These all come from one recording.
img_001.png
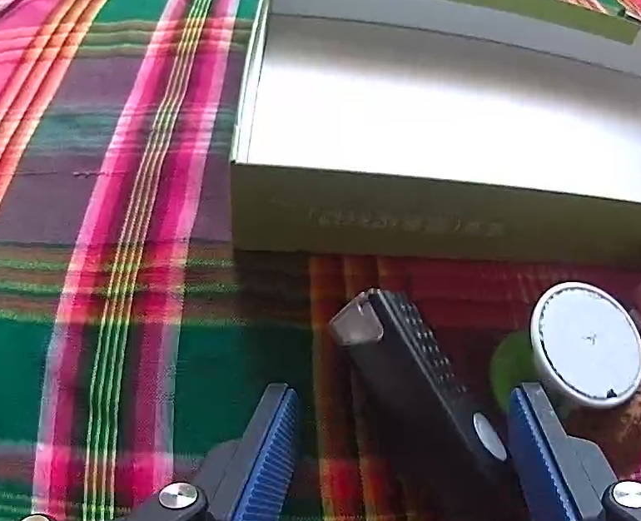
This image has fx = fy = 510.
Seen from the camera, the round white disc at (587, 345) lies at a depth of 10.9cm.
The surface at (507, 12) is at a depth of 22.3cm.
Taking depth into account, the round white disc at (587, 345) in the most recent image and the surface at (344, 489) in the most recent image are 6.8cm apart.
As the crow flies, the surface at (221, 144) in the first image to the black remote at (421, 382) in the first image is 11.2cm.
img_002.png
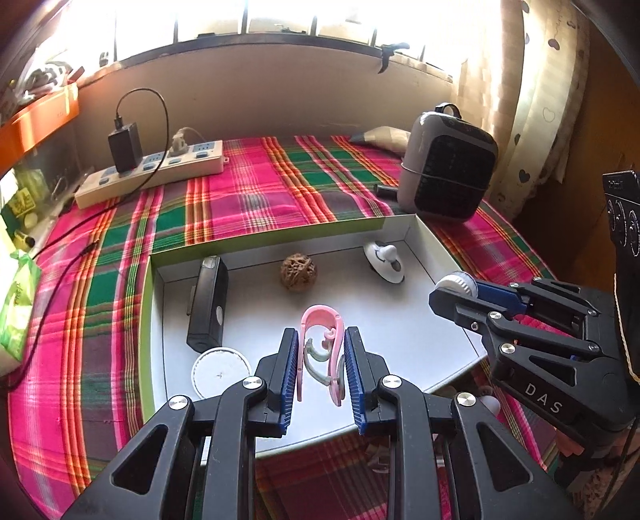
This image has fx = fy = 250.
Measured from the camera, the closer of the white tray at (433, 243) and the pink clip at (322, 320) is the pink clip.
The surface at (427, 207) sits 26.1cm from the camera.
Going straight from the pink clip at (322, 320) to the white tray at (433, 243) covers 14.2cm.
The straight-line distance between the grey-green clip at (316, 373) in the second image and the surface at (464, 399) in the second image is 6.5cm.
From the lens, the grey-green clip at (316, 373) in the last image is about 10.5cm away.
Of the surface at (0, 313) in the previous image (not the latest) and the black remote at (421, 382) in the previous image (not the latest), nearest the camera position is the black remote at (421, 382) in the previous image (not the latest).
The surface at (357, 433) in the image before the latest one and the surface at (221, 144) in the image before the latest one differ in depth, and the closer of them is the surface at (357, 433) in the image before the latest one.
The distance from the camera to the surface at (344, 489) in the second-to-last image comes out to 11.5cm.
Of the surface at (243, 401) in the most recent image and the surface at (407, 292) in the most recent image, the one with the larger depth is the surface at (407, 292) in the most recent image.
